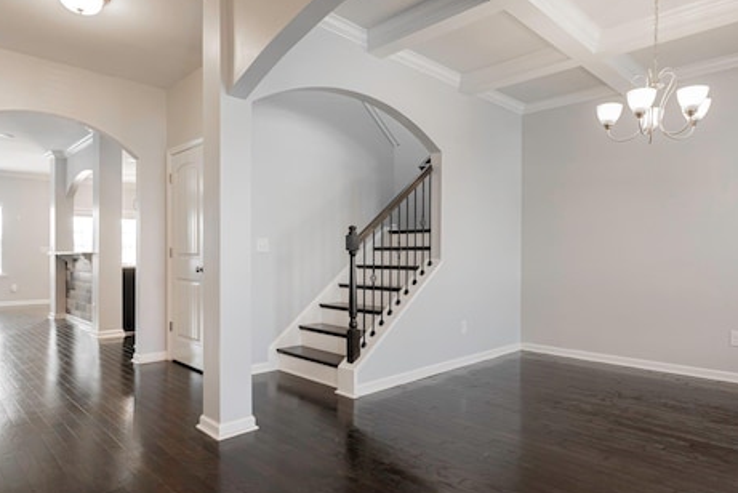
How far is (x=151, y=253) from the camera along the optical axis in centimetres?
504

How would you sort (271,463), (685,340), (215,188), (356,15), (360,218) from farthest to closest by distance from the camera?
1. (360,218)
2. (685,340)
3. (356,15)
4. (215,188)
5. (271,463)

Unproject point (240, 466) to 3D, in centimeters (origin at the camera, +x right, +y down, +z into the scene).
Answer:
(-69, 118, 244)

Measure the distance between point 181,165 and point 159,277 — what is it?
126 cm

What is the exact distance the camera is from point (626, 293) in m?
4.82

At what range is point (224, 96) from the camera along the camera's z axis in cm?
293

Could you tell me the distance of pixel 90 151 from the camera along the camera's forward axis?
707cm

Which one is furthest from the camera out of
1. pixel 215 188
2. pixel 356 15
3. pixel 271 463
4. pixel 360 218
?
pixel 360 218

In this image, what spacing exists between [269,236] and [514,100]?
315cm

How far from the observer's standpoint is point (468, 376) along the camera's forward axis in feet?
14.0

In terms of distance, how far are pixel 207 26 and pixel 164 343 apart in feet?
11.1

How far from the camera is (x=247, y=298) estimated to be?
3.04 m

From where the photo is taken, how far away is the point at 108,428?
2943mm

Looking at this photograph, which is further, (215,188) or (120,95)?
(120,95)

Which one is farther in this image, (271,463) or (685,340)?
(685,340)

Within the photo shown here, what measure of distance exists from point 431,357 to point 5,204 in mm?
9938

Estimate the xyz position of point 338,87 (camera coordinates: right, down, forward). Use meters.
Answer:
(-0.24, -1.21, 3.62)

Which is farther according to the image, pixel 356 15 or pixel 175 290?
pixel 175 290

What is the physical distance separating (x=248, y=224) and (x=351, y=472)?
5.38ft

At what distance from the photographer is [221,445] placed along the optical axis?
2.71 m

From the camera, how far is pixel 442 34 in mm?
3647

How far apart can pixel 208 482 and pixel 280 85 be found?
8.08 ft

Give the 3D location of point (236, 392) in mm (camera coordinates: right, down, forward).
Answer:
(-849, 937, 2926)
